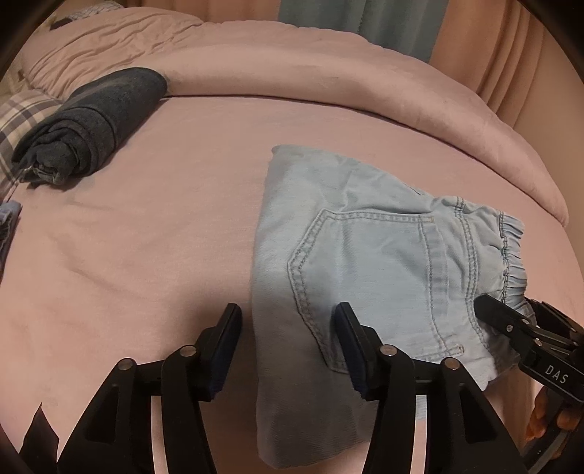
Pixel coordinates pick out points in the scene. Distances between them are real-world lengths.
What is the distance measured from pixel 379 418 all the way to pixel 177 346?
0.11 metres

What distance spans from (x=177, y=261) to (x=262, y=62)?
31.7 cm

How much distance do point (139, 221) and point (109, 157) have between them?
14.2 centimetres

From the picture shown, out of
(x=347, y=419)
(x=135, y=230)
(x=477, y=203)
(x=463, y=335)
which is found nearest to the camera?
(x=347, y=419)

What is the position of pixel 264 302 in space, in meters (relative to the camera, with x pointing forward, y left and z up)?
(0.104, 0.013, -0.025)

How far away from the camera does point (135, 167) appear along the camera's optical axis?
0.19 meters

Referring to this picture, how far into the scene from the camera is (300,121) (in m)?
0.26

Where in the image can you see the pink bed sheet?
(145, 237)

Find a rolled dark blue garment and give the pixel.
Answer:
(91, 120)

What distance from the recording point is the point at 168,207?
0.536ft

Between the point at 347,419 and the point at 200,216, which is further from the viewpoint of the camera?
the point at 200,216

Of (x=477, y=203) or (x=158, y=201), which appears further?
(x=477, y=203)

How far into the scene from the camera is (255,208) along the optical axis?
17.1cm

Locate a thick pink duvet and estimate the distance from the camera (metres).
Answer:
(328, 73), 0.262 metres

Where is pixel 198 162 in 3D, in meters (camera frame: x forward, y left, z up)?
(0.197, 0.091, 0.084)

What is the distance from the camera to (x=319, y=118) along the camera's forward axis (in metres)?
0.28

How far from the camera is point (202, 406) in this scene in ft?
0.30

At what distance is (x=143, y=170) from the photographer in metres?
0.18

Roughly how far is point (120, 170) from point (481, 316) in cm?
36.0

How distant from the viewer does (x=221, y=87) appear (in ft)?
0.92
